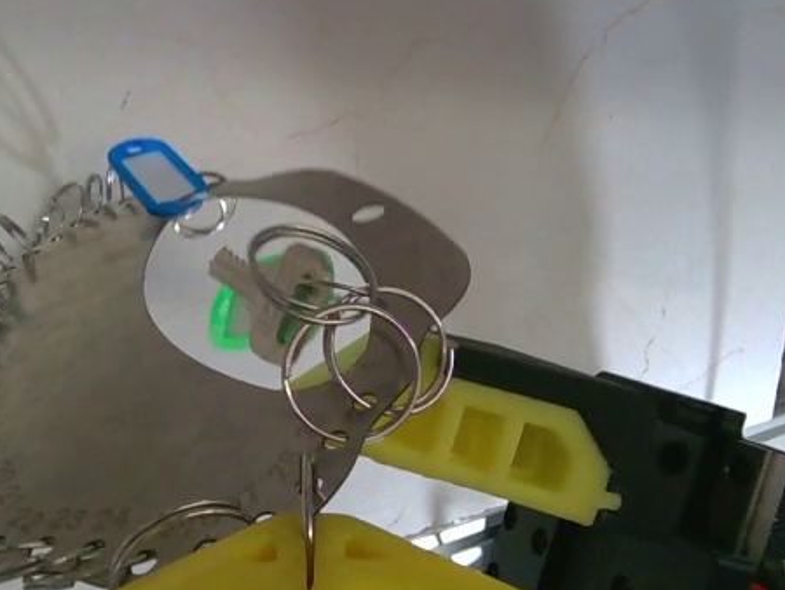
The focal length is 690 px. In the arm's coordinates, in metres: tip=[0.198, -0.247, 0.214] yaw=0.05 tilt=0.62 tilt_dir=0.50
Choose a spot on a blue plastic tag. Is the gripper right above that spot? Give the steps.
Blue plastic tag: pixel (163, 166)
Where the gripper would land: (29, 310)
Gap right in the image ~ 0.053 m
Gap up in the image ~ 0.052 m
Image right, in the arm's axes = (cos(yaw), sin(yaw)) = (cos(0.05), sin(0.05)) = (0.999, 0.050)
Image up, in the arm's axes = (-sin(yaw), cos(yaw)) = (-0.050, 0.999)
Move = gap right * image right + gap up * image up = 0.053 * (0.999, 0.050) + 0.052 * (-0.050, 0.999) = (0.050, 0.055) m
Goal = tip + move = (0.198, -0.247) + (0.050, 0.055) = (0.248, -0.192) m
Distance to move = sqrt(0.050**2 + 0.055**2) = 0.074 m
Lined up (within 0.02 m)? 0.074 >= 0.02, so no
